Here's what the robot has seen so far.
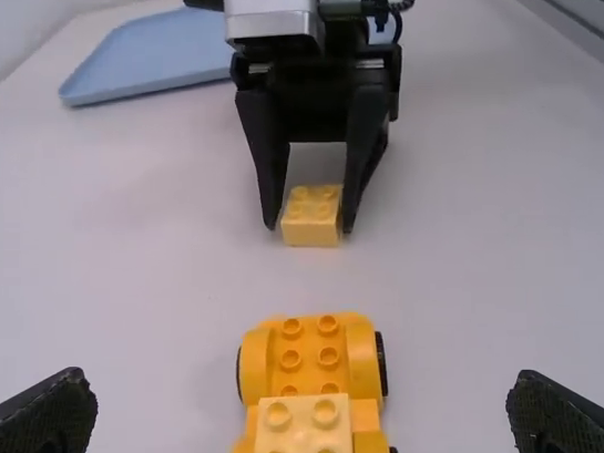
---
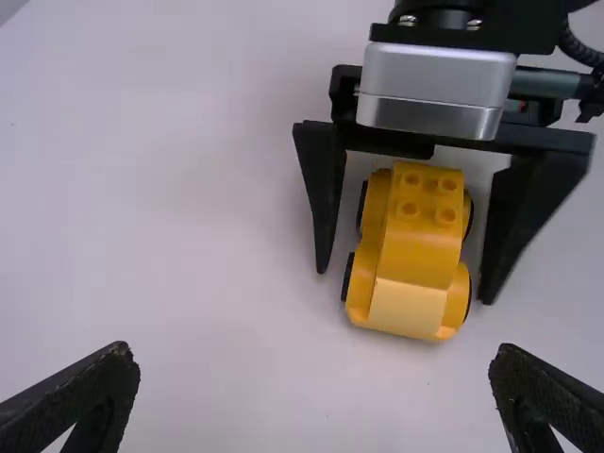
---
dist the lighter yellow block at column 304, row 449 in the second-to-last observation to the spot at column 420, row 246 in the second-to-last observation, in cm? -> 14.2 centimetres.
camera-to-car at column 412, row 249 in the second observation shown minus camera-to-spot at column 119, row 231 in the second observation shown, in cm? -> -6.7 centimetres.
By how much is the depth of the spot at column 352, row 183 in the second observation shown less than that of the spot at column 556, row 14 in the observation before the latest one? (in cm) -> 18.7 centimetres.
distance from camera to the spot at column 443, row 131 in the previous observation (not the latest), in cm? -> 32.7 centimetres.
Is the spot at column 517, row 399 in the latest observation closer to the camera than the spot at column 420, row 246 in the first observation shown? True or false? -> True.
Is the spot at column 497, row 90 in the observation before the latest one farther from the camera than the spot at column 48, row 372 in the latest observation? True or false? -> True.
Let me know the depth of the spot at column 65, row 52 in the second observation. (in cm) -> 32.1 centimetres.
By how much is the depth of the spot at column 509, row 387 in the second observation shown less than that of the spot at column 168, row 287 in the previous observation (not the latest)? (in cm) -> 16.6 centimetres.
